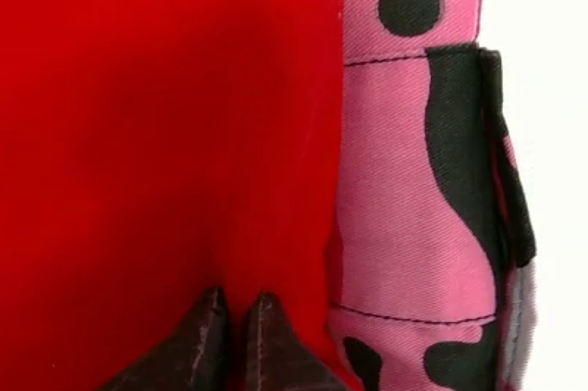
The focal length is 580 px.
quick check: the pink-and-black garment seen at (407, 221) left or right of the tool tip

right

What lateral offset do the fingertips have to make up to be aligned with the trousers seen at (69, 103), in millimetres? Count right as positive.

-41

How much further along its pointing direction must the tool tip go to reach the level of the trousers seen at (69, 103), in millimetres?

31

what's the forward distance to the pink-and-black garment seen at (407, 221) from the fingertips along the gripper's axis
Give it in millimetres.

10

